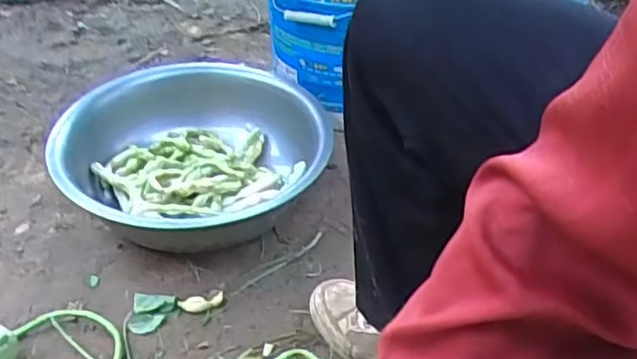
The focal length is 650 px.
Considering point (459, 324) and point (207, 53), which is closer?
point (459, 324)

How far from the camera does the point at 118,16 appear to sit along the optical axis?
4.059 ft

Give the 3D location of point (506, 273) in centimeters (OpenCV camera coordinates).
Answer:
(8.5, 4.2, 29.4)

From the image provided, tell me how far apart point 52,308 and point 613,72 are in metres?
0.669

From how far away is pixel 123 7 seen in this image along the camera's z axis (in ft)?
4.150

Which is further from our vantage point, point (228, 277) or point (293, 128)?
point (293, 128)

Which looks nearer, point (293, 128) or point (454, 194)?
point (454, 194)

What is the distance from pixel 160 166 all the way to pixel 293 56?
25.6cm

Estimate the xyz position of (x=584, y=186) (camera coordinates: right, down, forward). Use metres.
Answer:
(0.108, 0.003, 0.264)

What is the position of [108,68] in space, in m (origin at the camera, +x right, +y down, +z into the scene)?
(-0.361, -0.190, 1.119)

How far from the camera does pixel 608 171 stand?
25.0cm

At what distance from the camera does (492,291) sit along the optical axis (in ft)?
0.974

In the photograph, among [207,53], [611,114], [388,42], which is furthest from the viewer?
[207,53]

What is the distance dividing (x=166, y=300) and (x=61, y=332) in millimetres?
114

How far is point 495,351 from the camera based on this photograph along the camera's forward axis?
1.002 feet

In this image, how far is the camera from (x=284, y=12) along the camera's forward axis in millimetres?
890

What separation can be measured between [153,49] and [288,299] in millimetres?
607

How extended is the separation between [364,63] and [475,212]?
0.136 m

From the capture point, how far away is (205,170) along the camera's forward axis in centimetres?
86.2

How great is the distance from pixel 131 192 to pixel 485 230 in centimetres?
61.9

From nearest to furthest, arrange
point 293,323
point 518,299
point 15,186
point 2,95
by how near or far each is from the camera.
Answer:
point 518,299
point 293,323
point 15,186
point 2,95

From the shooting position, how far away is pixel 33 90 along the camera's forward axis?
3.470ft

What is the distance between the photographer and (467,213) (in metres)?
0.324
